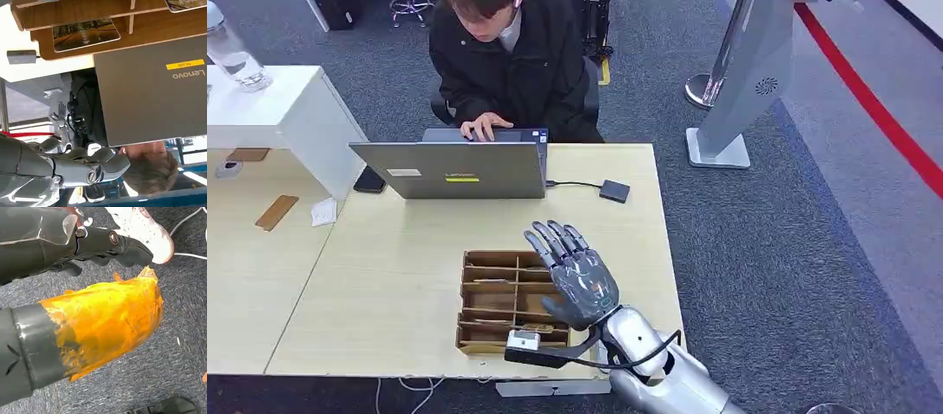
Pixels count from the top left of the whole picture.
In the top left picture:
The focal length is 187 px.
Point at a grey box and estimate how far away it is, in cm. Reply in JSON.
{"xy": [21, 56], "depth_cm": 44.0}
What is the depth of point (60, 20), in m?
0.165
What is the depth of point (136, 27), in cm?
18.8
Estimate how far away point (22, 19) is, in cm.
16.5
